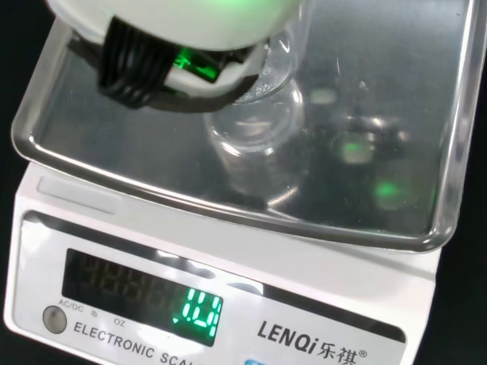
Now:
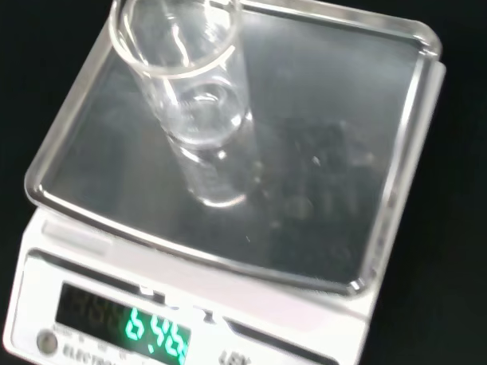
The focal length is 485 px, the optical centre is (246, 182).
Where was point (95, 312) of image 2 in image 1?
[107, 281]
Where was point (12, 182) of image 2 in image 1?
[1, 137]
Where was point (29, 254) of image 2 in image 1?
[24, 218]
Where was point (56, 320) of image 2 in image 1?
[64, 293]
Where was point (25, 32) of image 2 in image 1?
out of view
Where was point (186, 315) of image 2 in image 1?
[215, 280]
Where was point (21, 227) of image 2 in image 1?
[12, 186]
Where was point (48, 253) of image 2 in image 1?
[47, 216]
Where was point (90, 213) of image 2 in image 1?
[93, 166]
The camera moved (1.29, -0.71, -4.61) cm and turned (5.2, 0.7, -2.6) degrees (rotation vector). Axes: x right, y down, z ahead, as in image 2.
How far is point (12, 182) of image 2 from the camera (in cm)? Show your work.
Match in image 1: (1, 137)
Lens distortion: small
With the camera's turn undone = (1, 137) rotated by (-5.2, -0.7, 2.6) degrees = (-4, 170)
Shift in x = -4 - 12 = -16 px
Pixels from centre = -4 - 246 = -250 px
Depth = (focal length * move right - pixels from centre * move ahead) / shift = (485 * 1.29 - (-250) * (-4.61)) / (-16) = (625.65 - 1152.5) / (-16) = -526.85 / (-16) = 32.9 cm
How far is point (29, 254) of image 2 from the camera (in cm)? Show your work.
Match in image 1: (24, 218)
Lens distortion: small
With the camera's turn undone = (24, 218) rotated by (-5.2, -0.7, 2.6) degrees = (12, 253)
Shift in x = 12 - 29 = -17 px
Pixels from centre = 12 - 246 = -234 px
Depth = (focal length * move right - pixels from centre * move ahead) / shift = (485 * 1.29 - (-234) * (-4.61)) / (-17) = (625.65 - 1078.74) / (-17) = -453.09 / (-17) = 26.7 cm
